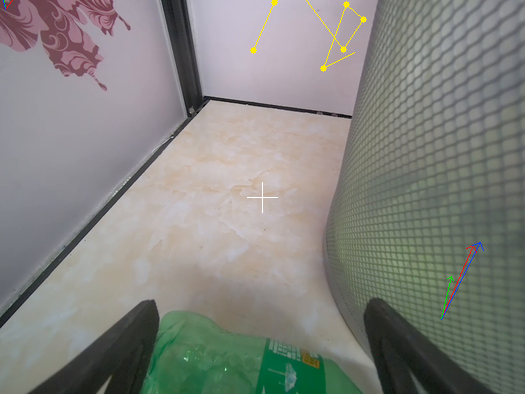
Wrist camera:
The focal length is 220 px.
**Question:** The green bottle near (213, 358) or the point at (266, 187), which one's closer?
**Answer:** the green bottle near (213, 358)

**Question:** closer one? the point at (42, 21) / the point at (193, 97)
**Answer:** the point at (42, 21)

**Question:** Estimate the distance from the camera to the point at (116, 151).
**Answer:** 0.318 m

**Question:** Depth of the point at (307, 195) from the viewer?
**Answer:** 0.267 m

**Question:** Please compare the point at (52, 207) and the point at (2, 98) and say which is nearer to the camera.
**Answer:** the point at (2, 98)

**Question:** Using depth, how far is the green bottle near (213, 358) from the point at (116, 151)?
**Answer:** 0.312 m

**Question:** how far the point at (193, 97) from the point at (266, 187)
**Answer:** 0.291 m

